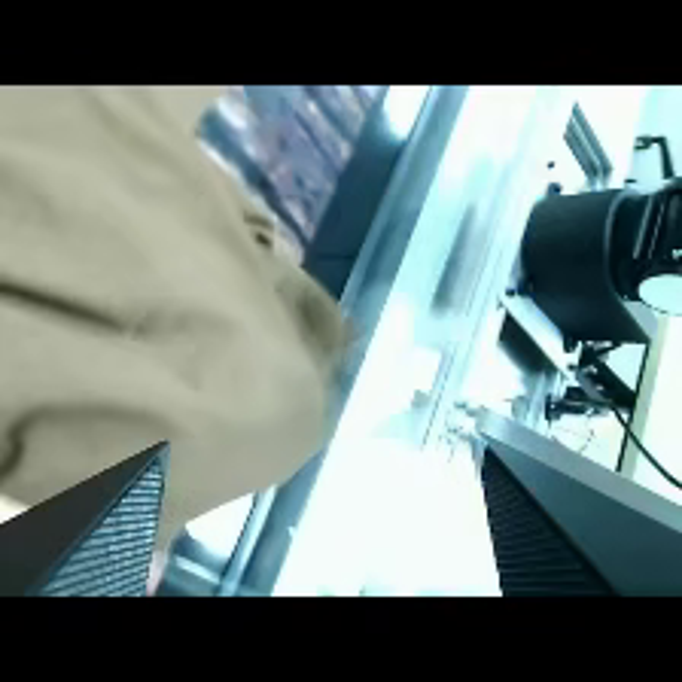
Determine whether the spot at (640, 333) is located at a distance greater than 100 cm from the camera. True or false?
False
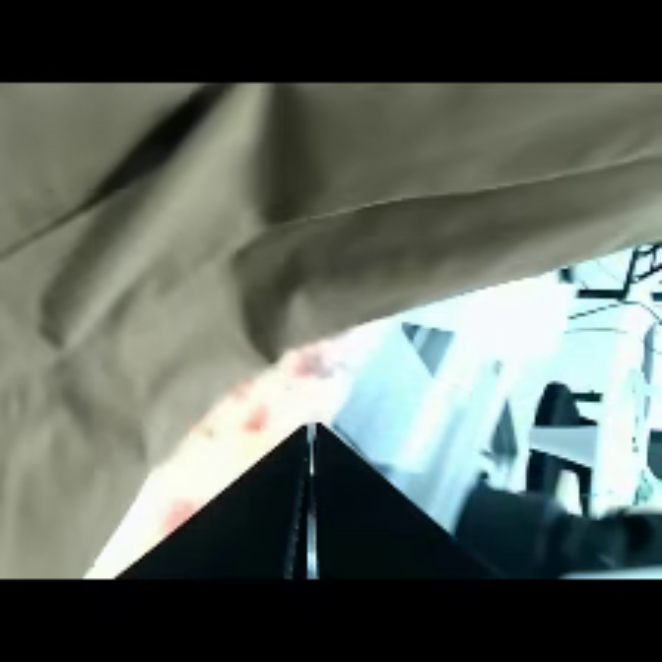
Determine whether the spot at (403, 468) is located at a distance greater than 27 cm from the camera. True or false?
True
